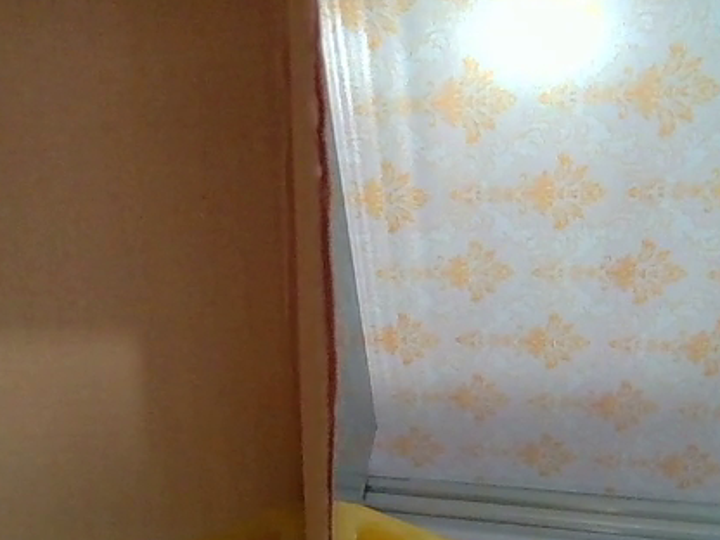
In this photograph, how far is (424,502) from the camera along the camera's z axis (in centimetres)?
69.3

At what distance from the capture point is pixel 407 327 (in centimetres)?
59.1

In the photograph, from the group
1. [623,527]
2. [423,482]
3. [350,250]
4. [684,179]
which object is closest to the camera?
[684,179]

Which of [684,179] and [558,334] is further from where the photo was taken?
[558,334]

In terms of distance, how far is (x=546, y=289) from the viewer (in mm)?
544

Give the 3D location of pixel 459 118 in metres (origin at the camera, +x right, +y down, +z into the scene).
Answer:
(0.068, -0.104, 0.473)

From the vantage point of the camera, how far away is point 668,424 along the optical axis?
605mm

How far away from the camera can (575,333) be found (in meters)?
0.565

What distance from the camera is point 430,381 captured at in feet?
2.050

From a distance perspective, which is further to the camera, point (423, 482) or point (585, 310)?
point (423, 482)

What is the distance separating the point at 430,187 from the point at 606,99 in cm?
13.3

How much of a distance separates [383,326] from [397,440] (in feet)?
0.491

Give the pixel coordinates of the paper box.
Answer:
(19,303)

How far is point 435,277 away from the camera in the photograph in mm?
555

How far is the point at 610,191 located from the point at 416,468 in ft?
1.171

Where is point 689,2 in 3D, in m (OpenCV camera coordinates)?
(0.193, -0.157, 0.408)

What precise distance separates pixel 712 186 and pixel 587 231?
0.279 ft

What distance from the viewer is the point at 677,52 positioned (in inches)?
16.74
